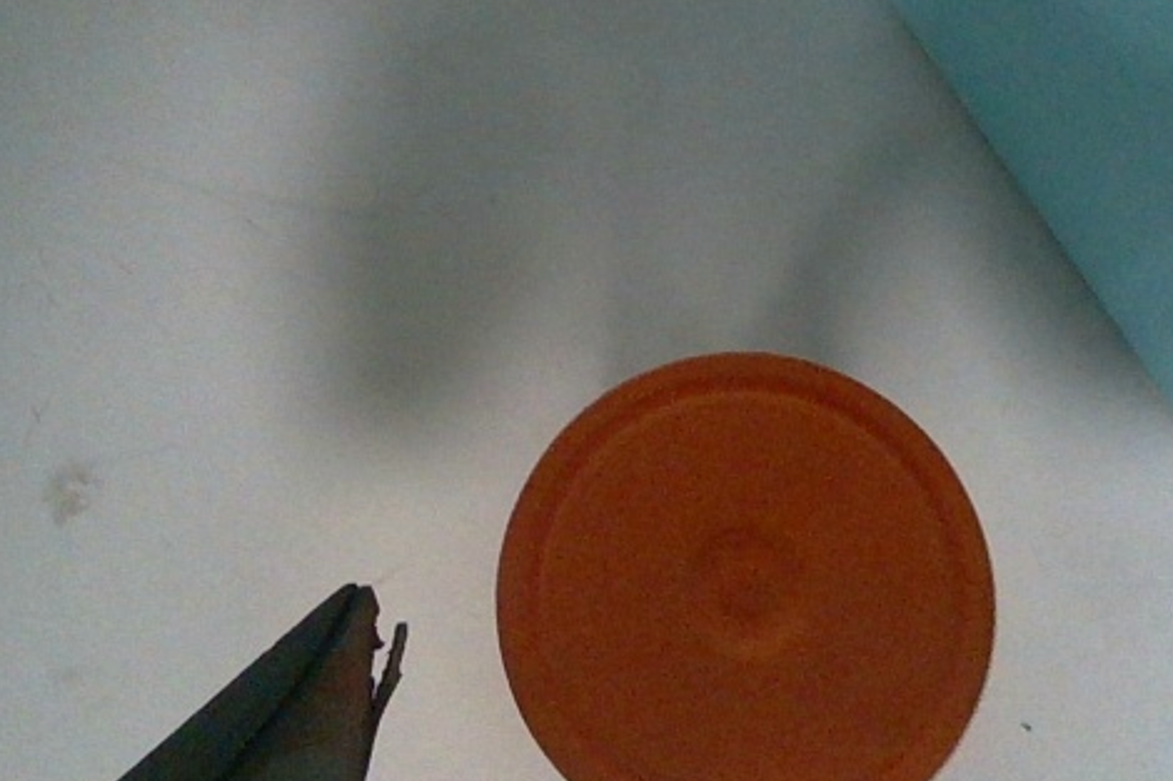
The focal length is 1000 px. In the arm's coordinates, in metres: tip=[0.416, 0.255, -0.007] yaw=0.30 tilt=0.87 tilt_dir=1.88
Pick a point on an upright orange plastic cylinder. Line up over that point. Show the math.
Upright orange plastic cylinder: pixel (747, 605)
Going straight down, the gripper lands at: (738, 594)
Error right in the image ≈ 0.001 m
Error up in the image ≈ -0.001 m
Image right, in the arm's axes = (cos(yaw), sin(yaw)) = (cos(0.30), sin(0.30)) = (0.955, 0.296)
Image up, in the arm's axes = (-sin(yaw), cos(yaw)) = (-0.296, 0.955)
Move = error right * image right + error up * image up = 0.001 * (0.955, 0.296) + (-0.001) * (-0.296, 0.955) = (0.001, -0.001) m
Goal = tip + move = (0.416, 0.255) + (0.001, -0.001) = (0.417, 0.254) m
Distance to move = sqrt(0.001^2 + (-0.001)^2) = 0.001 m
Already lined up (within 0.02 m)? 0.001 < 0.02, so yes
